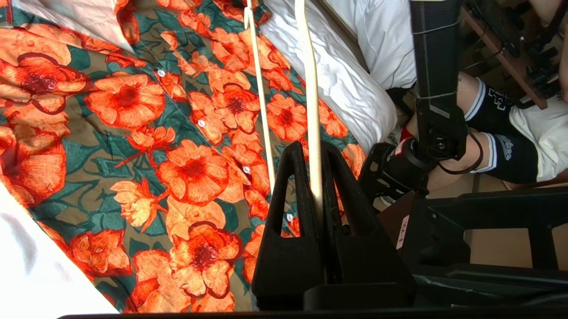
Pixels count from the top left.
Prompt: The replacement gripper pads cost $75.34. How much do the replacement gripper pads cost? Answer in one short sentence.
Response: The replacement gripper pads cost $75.34.

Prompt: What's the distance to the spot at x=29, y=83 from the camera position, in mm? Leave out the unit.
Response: 370

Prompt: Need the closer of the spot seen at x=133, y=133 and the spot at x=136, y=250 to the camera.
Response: spot at x=136, y=250

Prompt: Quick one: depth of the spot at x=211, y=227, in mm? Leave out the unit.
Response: 406

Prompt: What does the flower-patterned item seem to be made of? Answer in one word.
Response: Fabric

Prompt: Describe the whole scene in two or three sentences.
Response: A black gripper reaches over a cloth printed with large orange-red flowers and dark green leaves, with pale cord-like strands running up from the gripper. White fabric lies around the patterned cloth. On the right there is more black equipment, and a person's legs in black socks can be seen near it.

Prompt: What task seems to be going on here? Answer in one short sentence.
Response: A gripper seems to be handling a pale cord or strap on a piece of floral fabric.

